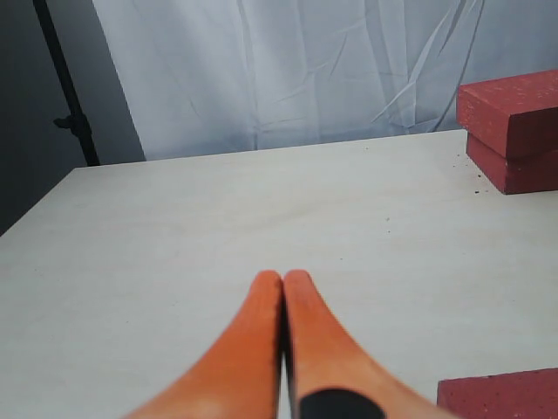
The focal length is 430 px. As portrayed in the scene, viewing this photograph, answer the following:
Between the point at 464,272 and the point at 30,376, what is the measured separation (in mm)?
387

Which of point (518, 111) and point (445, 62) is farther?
point (445, 62)

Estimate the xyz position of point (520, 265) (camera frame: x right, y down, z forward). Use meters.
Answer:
(0.221, 0.069, 0.394)

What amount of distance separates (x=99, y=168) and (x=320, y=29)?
43.4cm

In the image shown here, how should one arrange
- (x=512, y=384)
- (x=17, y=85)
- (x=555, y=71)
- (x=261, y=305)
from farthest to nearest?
(x=17, y=85), (x=555, y=71), (x=512, y=384), (x=261, y=305)

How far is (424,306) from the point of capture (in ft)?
1.203

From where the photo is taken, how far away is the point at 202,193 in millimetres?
609

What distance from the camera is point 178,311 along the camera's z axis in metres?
0.404

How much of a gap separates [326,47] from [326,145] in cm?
15.0

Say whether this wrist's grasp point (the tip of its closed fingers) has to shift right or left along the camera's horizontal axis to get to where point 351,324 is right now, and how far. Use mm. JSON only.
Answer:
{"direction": "right", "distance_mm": 61}

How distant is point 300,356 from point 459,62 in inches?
26.26

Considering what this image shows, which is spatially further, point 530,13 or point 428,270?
point 530,13

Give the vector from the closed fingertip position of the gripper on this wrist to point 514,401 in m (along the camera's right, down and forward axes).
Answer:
(0.123, 0.079, 0.108)

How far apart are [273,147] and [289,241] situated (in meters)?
0.297

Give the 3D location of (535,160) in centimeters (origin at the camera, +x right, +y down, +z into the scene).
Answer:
(28.4, -3.3, 47.7)

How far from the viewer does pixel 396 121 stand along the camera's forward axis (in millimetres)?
698

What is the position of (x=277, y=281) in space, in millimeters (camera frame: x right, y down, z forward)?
(0, 23, 107)

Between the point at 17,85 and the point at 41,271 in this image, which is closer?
the point at 41,271

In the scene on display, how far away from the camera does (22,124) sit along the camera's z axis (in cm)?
83.7

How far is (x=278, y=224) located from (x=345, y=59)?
30.1 cm

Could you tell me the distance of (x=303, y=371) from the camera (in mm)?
71

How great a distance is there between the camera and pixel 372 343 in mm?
341

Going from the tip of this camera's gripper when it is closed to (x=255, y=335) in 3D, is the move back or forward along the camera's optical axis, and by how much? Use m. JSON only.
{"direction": "back", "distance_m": 0.037}

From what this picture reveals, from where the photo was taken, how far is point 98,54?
74.3 cm

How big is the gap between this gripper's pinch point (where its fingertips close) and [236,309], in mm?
289

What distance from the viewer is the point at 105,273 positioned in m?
0.474

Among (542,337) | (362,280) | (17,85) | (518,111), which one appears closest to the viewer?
(542,337)
